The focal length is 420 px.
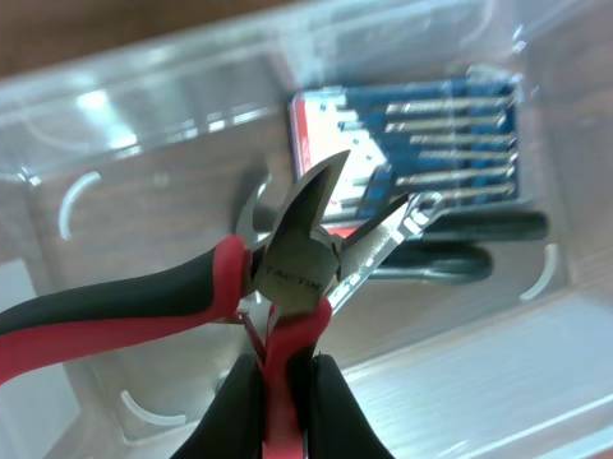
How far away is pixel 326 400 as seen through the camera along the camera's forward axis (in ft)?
0.230

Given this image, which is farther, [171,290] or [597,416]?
[597,416]

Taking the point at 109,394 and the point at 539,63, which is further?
the point at 539,63

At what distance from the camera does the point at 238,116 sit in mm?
224

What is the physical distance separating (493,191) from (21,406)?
252 millimetres

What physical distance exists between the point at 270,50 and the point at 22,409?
169 millimetres

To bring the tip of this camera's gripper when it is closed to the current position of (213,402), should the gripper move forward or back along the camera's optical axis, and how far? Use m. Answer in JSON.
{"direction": "back", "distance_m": 0.026}

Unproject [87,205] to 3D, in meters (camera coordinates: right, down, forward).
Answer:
(-0.116, -0.013, 0.214)

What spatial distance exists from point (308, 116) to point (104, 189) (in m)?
0.115

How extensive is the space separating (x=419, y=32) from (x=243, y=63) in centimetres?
13.8

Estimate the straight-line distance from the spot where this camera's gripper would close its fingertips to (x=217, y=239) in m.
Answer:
0.142

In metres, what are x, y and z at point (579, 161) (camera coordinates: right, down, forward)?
(0.170, -0.043, 0.264)

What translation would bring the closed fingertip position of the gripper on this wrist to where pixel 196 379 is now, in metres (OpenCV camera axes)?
(-0.058, 0.051, 0.138)

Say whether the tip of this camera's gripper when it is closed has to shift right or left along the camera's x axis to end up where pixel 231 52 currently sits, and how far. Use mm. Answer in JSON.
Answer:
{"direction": "left", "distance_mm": 19}

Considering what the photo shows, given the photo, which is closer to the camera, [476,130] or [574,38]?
[476,130]

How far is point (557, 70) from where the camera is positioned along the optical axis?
25.6 centimetres

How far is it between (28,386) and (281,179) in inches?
6.04

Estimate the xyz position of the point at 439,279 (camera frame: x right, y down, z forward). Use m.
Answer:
(0.073, 0.028, 0.231)

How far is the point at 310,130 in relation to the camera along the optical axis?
22.3 centimetres

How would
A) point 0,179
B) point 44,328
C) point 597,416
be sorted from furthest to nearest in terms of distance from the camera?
1. point 0,179
2. point 597,416
3. point 44,328

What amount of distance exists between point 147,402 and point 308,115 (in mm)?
183

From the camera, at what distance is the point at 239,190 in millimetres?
227

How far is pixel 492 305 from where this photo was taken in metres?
0.261

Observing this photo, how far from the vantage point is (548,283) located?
266 mm

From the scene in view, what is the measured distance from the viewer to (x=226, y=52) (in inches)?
5.06

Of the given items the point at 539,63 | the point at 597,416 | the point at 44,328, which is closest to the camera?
the point at 44,328

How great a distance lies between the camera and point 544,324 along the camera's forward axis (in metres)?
0.268
